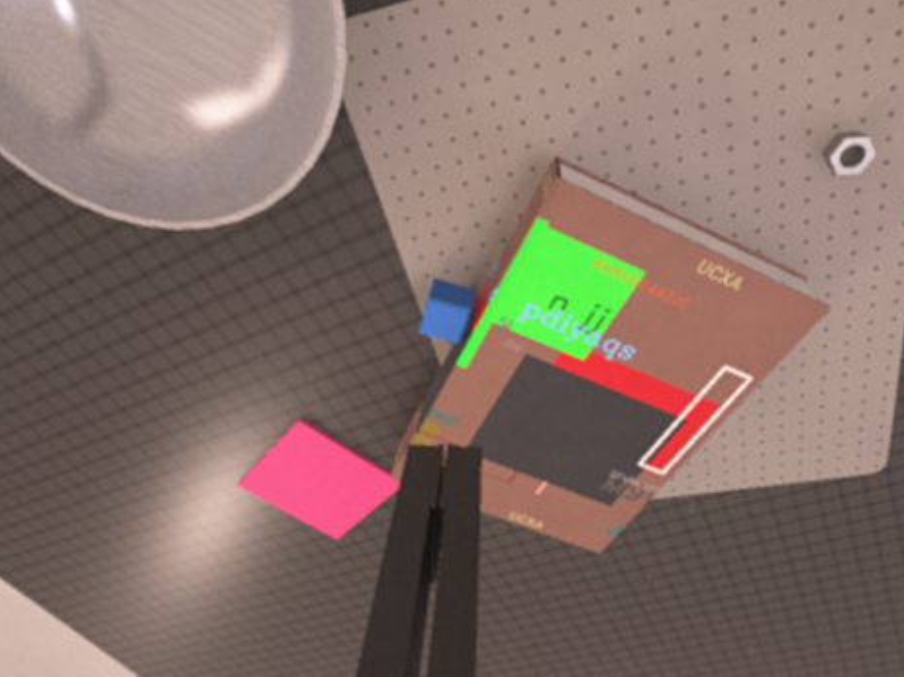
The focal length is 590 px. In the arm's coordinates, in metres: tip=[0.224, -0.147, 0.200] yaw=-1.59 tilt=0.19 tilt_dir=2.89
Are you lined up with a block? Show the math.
Block: pixel (448, 311)
Where the gripper would land: (482, 232)
Gap right in the image: about -0.015 m
Gap up in the image: about -0.033 m
Image right, in the arm's axes = (cos(yaw), sin(yaw)) = (cos(-1.59), sin(-1.59)) = (-0.019, -1.000)
Image up, in the arm's axes = (-sin(yaw), cos(yaw)) = (1.000, -0.019)
Move = gap right * image right + gap up * image up = -0.015 * (-0.019, -1.000) + (-0.033) * (1.000, -0.019) = (-0.033, 0.016) m
Target = tip + move = (0.224, -0.147) + (-0.033, 0.016) = (0.191, -0.131) m
Length of the move = sqrt((-0.033)^2 + 0.016^2) = 0.037 m
Lined up (within 0.02 m)? 0.037 >= 0.02, so no
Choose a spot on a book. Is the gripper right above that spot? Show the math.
Book: pixel (604, 356)
Where the gripper would land: (482, 232)
Gap right in the image: about 0.063 m
Gap up in the image: about -0.052 m
Image right, in the arm's axes = (cos(yaw), sin(yaw)) = (cos(-1.59), sin(-1.59)) = (-0.019, -1.000)
Image up, in the arm's axes = (-sin(yaw), cos(yaw)) = (1.000, -0.019)
Move = gap right * image right + gap up * image up = 0.063 * (-0.019, -1.000) + (-0.052) * (1.000, -0.019) = (-0.053, -0.062) m
Target = tip + move = (0.224, -0.147) + (-0.053, -0.062) = (0.171, -0.209) m
Length of the move = sqrt((-0.053)^2 + (-0.062)^2) = 0.082 m
Lined up (within 0.02 m)? 0.082 >= 0.02, so no
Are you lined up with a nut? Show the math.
Nut: pixel (852, 163)
Where the gripper would land: (482, 232)
Gap right in the image: about 0.161 m
Gap up in the image: about 0.043 m
Image right, in the arm's axes = (cos(yaw), sin(yaw)) = (cos(-1.59), sin(-1.59)) = (-0.019, -1.000)
Image up, in the arm's axes = (-sin(yaw), cos(yaw)) = (1.000, -0.019)
Move = gap right * image right + gap up * image up = 0.161 * (-0.019, -1.000) + 0.043 * (1.000, -0.019) = (0.040, -0.162) m
Target = tip + move = (0.224, -0.147) + (0.040, -0.162) = (0.264, -0.309) m
Length of the move = sqrt(0.040^2 + (-0.162)^2) = 0.167 m
Lined up (within 0.02 m)? 0.167 >= 0.02, so no
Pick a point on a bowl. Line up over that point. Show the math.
Bowl: pixel (161, 63)
Where the gripper would land: (482, 232)
Gap right in the image: about -0.140 m
Gap up in the image: about 0.075 m
Image right, in the arm's axes = (cos(yaw), sin(yaw)) = (cos(-1.59), sin(-1.59)) = (-0.019, -1.000)
Image up, in the arm's axes = (-sin(yaw), cos(yaw)) = (1.000, -0.019)
Move = gap right * image right + gap up * image up = -0.140 * (-0.019, -1.000) + 0.075 * (1.000, -0.019) = (0.078, 0.139) m
Target = tip + move = (0.224, -0.147) + (0.078, 0.139) = (0.302, -0.008) m
Length of the move = sqrt(0.078^2 + 0.139^2) = 0.159 m
Lined up to begin with (within 0.02 m)? 0.159 >= 0.02, so no
